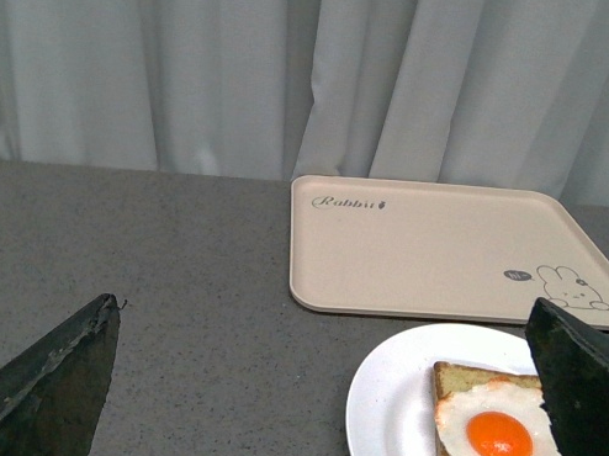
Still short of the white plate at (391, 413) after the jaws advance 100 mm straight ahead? Yes
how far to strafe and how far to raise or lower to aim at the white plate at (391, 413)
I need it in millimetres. Right: 81 mm, down: 251 mm
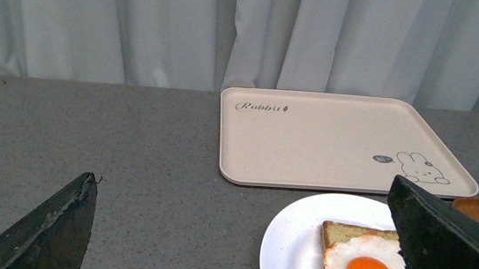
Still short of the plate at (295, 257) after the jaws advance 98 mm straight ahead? Yes
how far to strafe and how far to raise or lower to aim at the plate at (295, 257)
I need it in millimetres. Right: 87 mm, down: 253 mm
